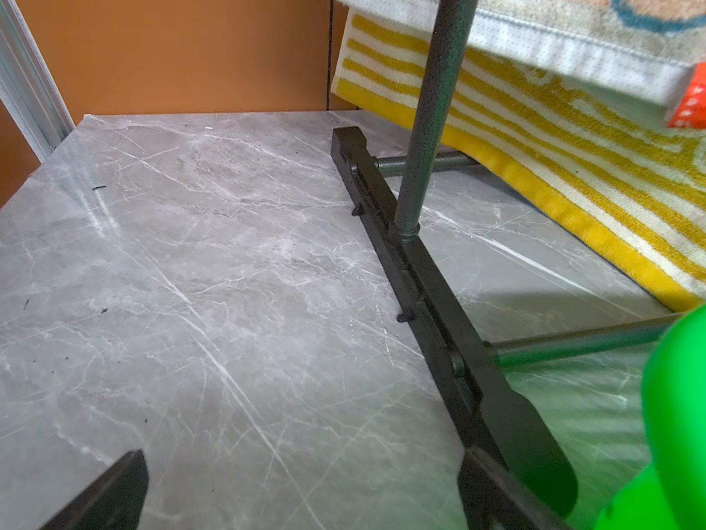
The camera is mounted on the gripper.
Q: Compared with the jaws, is the striped towel seen at (670, 200) on the left or the right?
A: Right, I think.
Q: I'd like to know the vertical offset, gripper frame, from my fingers' line to the striped towel seen at (670, 200). (in centimeters) No need to be exact.
A: The striped towel seen at (670, 200) is 4 centimeters up.
Q: How far forward is the striped towel seen at (670, 200), measured from the fingertips along where the gripper points in centimeters? No need to be exact.
A: 16 centimeters from the fingertips.
